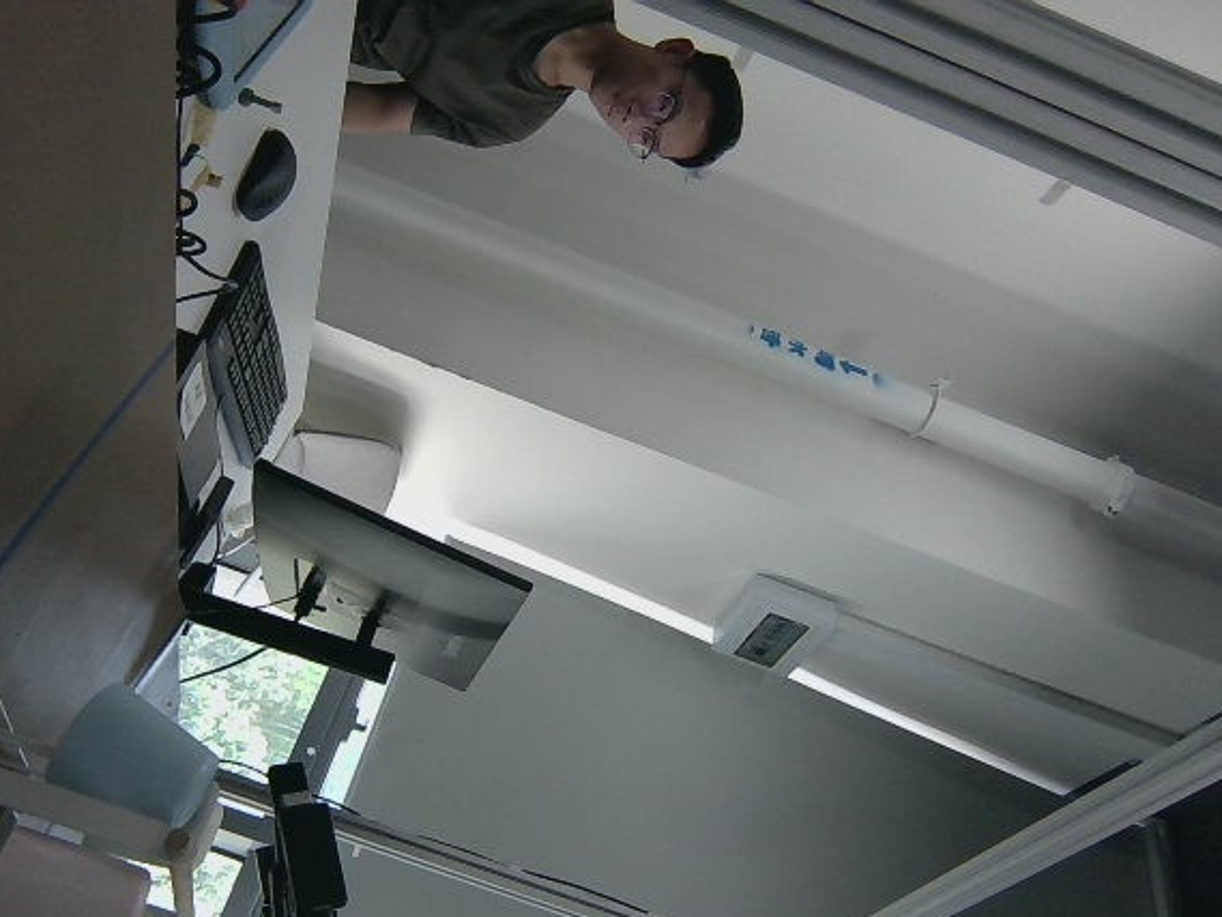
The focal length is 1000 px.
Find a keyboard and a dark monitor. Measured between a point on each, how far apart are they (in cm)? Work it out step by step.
Keyboard: at (241, 338), depth ≈ 122.4 cm
Dark monitor: at (389, 589), depth ≈ 116.2 cm
Gap across the image ≈ 35.9 cm
Depth gap = 122.4 - 116.2 = 6.2 cm
Total distance = √(gap across the image² + depth gap²) = √(35.9² + 6.2²) = 36.4 cm
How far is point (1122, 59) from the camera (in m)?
0.458
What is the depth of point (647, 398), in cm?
249.6
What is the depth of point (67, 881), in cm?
56.8
